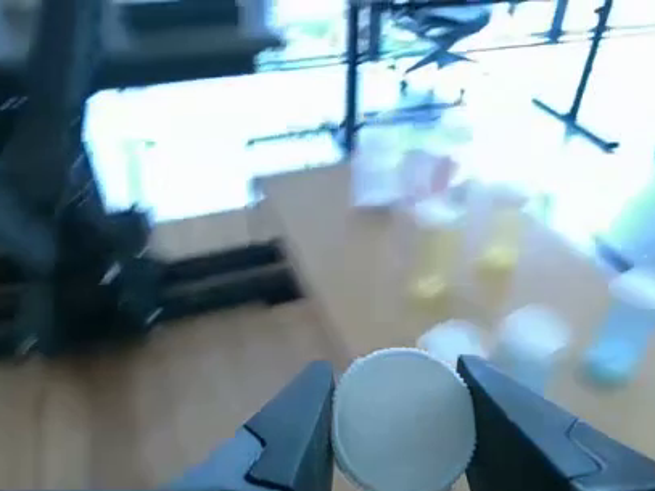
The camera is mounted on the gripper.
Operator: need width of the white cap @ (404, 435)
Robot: approximately 2.6 centimeters
